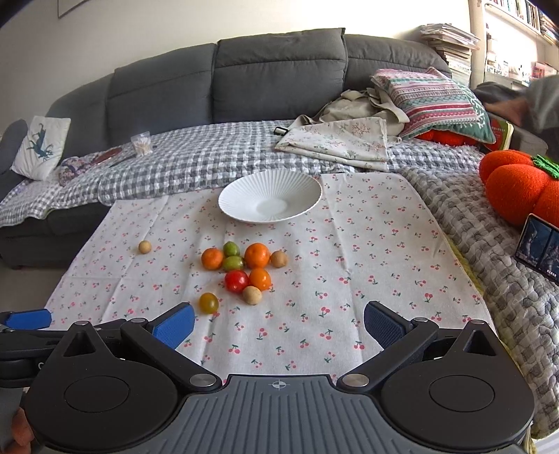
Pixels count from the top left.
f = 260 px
Point [381, 297] lies at roughly 0.350 m from the camera.
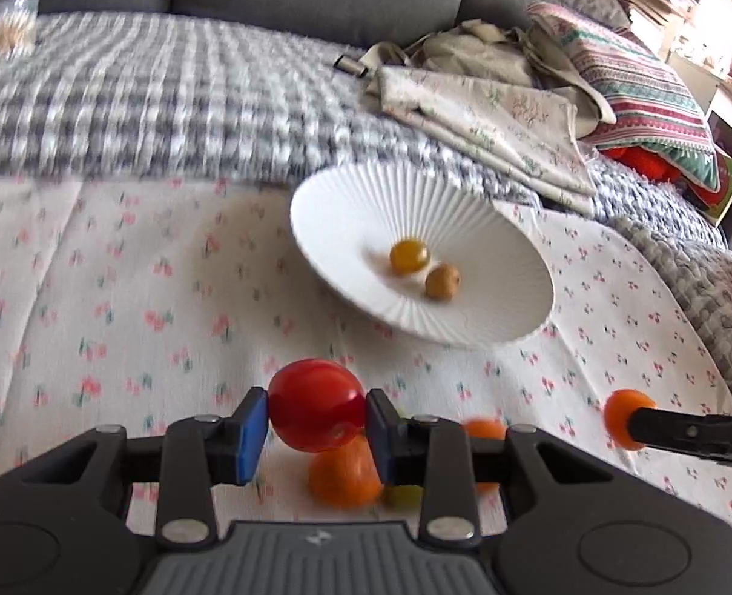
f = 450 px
Point [474, 353] lies at roughly 0.321 m from the camera.
